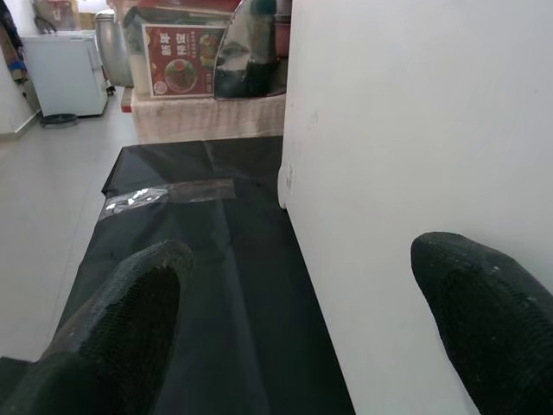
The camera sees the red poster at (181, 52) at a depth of 1007 mm.
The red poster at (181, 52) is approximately 186 mm in width.
